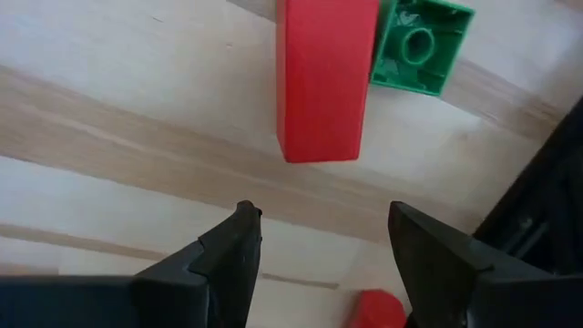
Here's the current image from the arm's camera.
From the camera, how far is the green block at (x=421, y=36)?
0.123 m
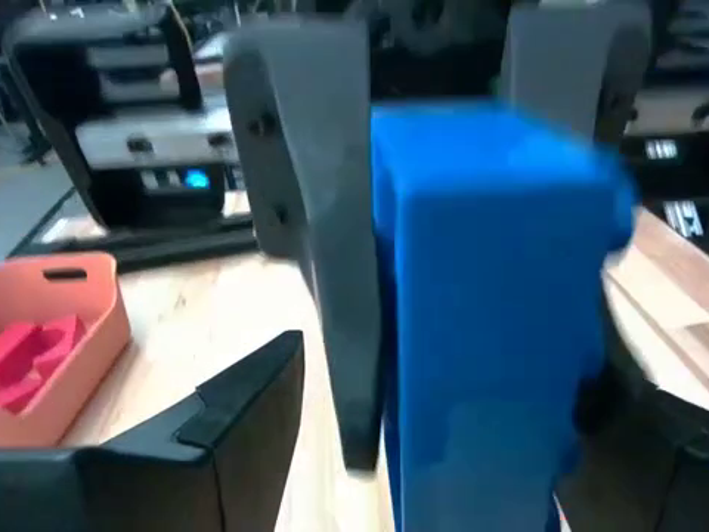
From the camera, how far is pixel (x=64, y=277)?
0.462 m
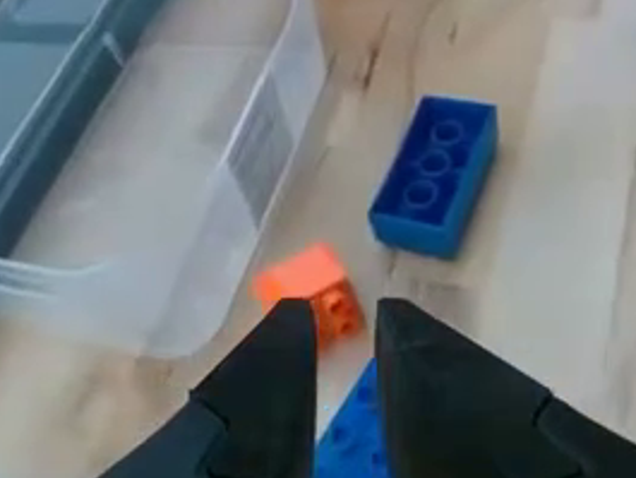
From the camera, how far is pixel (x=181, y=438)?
0.066 m
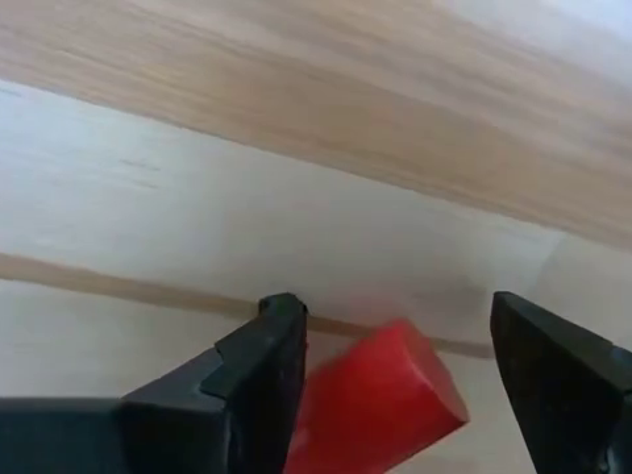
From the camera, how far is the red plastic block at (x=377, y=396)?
0.094 m
